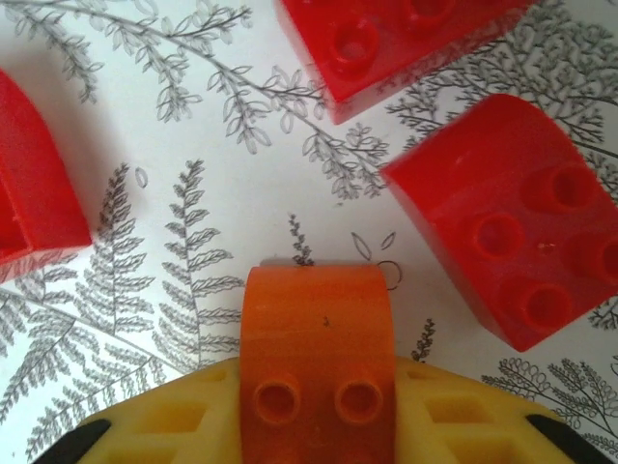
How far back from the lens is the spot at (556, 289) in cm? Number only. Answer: 7
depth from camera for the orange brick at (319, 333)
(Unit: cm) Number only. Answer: 8
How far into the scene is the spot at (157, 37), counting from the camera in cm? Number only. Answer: 10
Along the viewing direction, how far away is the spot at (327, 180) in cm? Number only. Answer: 9
